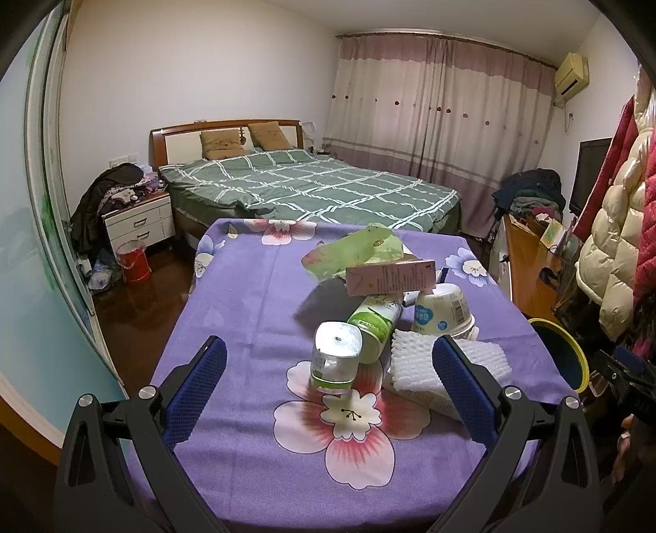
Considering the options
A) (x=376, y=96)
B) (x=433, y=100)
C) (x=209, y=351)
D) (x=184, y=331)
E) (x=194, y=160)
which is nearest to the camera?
(x=209, y=351)

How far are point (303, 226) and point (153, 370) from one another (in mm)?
1066

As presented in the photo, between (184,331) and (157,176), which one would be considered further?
(157,176)

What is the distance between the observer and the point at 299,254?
501 millimetres

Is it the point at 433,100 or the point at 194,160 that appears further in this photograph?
the point at 433,100

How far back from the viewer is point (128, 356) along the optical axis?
97.5 centimetres

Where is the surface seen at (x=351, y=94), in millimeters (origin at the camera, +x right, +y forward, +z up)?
(364, 2887, 2445)

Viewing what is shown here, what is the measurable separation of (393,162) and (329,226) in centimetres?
287.9

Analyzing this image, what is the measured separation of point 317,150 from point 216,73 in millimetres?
1876

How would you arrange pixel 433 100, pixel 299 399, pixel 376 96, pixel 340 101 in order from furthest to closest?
pixel 340 101 → pixel 376 96 → pixel 433 100 → pixel 299 399

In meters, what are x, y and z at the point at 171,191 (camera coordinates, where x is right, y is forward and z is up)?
(-1.216, 1.652, 0.621)

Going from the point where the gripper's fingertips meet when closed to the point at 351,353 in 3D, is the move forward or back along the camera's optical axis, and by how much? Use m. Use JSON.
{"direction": "forward", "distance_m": 0.090}

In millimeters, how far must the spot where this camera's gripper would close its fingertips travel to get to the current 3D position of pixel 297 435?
150

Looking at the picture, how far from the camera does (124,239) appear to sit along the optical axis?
55.92 inches

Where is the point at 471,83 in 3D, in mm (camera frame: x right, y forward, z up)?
(1713, 1968, 2195)

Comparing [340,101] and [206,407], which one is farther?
[340,101]

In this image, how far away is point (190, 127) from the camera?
5.928 ft

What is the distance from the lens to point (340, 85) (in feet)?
9.510

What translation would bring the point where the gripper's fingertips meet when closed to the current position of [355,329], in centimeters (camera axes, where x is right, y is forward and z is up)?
(3.0, 11.5, -2.5)

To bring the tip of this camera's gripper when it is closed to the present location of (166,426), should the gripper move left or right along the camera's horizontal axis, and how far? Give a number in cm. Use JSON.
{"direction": "left", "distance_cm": 4.9}

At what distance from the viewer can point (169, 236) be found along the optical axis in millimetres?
1759

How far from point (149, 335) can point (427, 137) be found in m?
3.345

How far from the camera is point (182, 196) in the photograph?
1562 mm

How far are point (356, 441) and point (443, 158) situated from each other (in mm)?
3162

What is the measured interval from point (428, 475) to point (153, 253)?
7.333 ft

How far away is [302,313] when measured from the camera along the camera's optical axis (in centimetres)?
36.0

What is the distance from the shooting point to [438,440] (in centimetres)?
20.1
